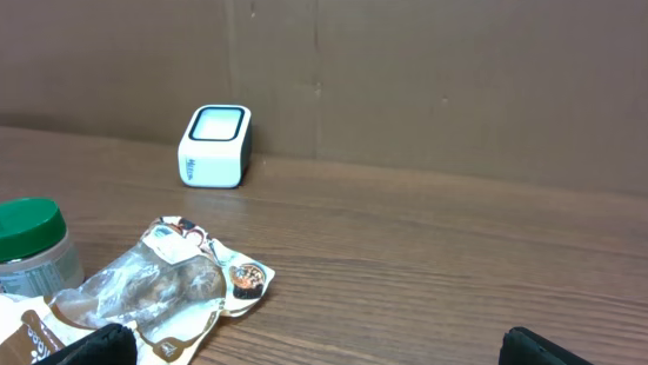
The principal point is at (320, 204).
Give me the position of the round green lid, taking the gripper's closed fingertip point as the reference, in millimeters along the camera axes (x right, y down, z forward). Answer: (-241, -16, 208)
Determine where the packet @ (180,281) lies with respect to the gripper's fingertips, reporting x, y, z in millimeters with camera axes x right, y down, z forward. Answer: (-120, 32, 233)
